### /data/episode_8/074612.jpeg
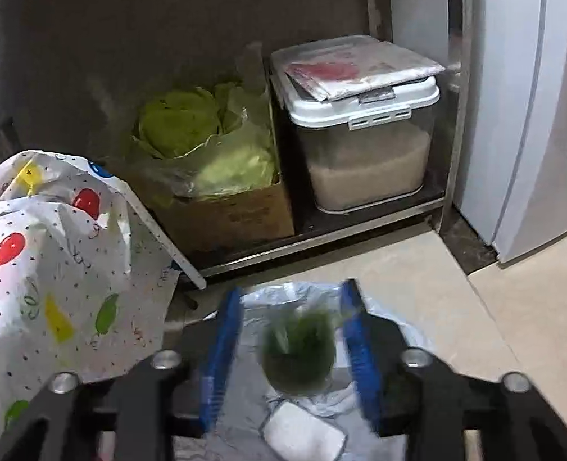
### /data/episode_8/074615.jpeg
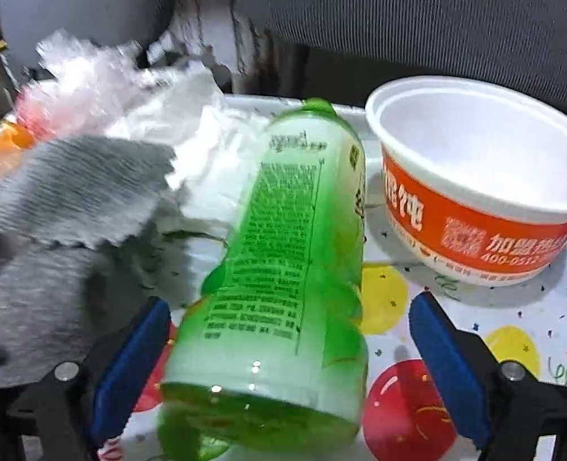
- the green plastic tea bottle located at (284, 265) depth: 108mm
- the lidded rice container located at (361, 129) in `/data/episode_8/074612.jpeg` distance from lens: 540mm
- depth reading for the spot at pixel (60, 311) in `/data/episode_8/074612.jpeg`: 241mm
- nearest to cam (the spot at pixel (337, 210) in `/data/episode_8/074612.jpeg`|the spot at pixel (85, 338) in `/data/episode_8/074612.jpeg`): the spot at pixel (85, 338) in `/data/episode_8/074612.jpeg`
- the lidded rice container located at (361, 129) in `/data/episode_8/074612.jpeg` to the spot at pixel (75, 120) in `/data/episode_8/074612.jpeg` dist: 720mm
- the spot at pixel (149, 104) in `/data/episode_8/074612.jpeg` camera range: 599mm
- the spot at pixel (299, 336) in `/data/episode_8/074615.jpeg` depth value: 87mm
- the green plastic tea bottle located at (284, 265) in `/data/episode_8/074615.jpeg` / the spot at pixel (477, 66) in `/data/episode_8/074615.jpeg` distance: 196mm
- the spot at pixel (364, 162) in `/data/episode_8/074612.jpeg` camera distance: 587mm
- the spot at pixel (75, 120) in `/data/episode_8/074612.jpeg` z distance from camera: 756mm
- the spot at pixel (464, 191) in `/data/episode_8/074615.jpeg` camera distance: 118mm
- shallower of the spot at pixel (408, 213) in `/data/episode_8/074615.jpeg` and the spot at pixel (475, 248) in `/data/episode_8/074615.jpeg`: the spot at pixel (475, 248) in `/data/episode_8/074615.jpeg`
